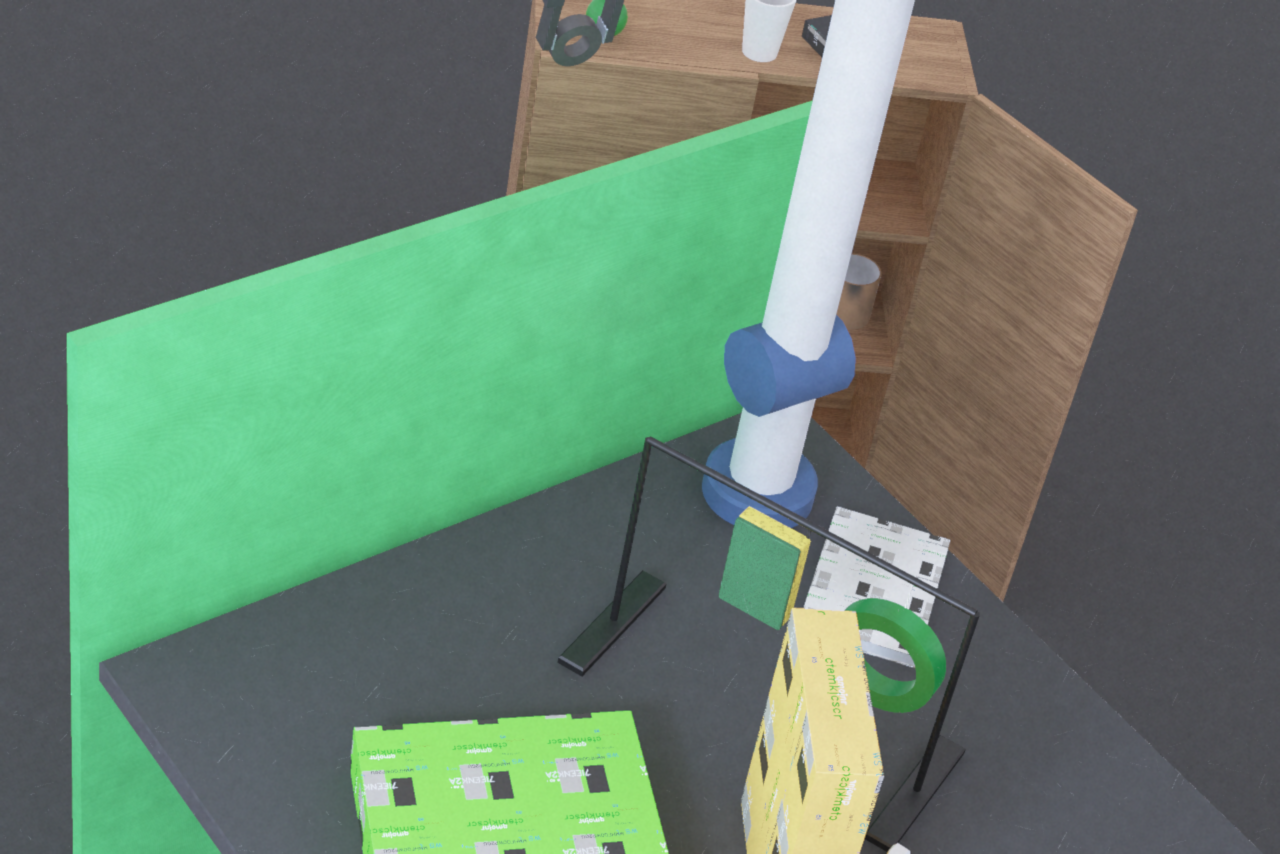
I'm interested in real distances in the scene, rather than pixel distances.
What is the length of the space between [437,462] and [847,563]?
1.471ft

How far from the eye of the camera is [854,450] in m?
3.94

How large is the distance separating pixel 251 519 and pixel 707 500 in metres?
0.52

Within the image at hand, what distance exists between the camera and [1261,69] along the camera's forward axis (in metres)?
5.00

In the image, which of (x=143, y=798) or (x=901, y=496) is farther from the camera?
(x=901, y=496)

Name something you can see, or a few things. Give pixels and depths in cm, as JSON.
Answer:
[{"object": "book", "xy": [868, 580], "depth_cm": 263.4}, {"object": "sponge", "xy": [763, 568], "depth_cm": 235.6}]

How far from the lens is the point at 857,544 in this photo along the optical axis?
2.67m

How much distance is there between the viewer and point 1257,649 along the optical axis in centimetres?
375.2

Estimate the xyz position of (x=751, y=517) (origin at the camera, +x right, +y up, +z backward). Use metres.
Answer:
(0.105, -0.085, -2.346)

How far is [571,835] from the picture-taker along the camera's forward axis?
227.1cm

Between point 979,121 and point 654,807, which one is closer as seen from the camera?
point 654,807

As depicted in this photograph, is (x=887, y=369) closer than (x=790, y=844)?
No

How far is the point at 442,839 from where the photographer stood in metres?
2.25

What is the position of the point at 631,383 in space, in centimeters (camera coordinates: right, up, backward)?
(-0.9, 4.7, -270.6)

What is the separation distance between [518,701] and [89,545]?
444 mm

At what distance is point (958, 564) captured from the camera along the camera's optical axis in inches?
106.17

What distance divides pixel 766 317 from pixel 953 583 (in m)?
0.37

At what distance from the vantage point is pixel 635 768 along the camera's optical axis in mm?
2341
